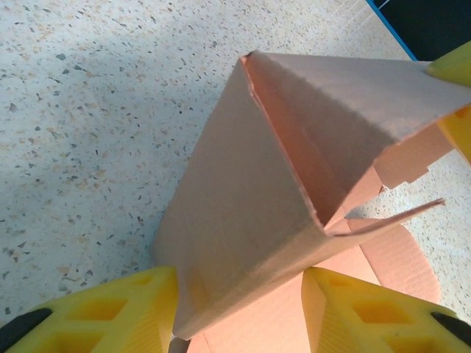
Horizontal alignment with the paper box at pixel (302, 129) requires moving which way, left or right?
right

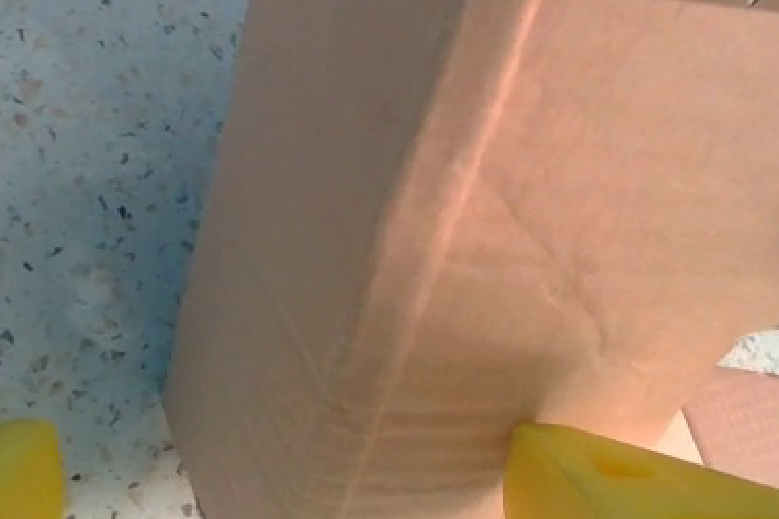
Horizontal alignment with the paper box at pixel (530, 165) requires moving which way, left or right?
right

